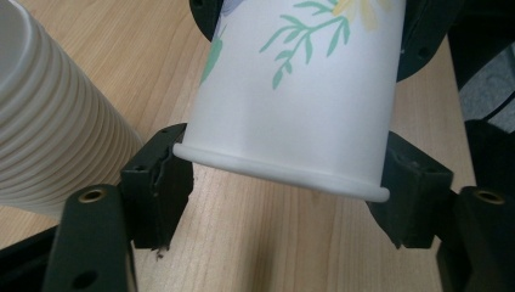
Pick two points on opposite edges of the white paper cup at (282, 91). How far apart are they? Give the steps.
Physical span ≈ 4.3 cm
Edges: (201, 84), (391, 101)
Span in pixels = √((391 - 201)² + (101 - 84)²) = 191 px
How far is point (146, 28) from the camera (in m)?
0.238
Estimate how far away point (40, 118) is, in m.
0.098
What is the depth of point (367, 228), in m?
0.157
